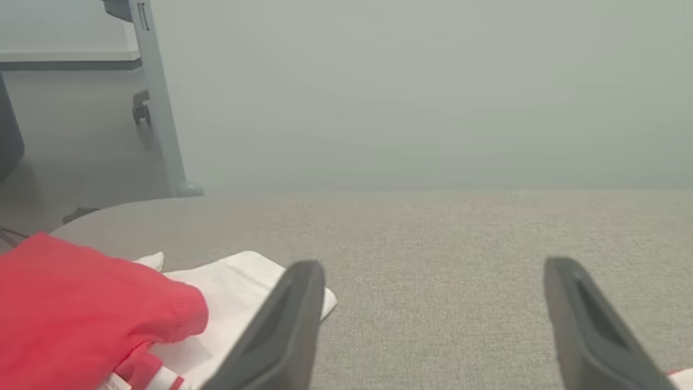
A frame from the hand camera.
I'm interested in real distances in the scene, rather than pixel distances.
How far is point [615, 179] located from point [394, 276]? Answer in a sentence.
My estimate is 22.5 in.

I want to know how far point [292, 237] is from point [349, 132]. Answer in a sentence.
I get 16.4 in.

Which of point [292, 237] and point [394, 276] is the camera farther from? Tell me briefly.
point [292, 237]

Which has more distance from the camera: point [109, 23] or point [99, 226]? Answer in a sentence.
Point [109, 23] sits farther back.

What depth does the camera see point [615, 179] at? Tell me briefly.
Estimated at 31.9 in.

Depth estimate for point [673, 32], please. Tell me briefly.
28.6 in or so.

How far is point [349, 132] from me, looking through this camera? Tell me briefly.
Estimated at 33.7 in.

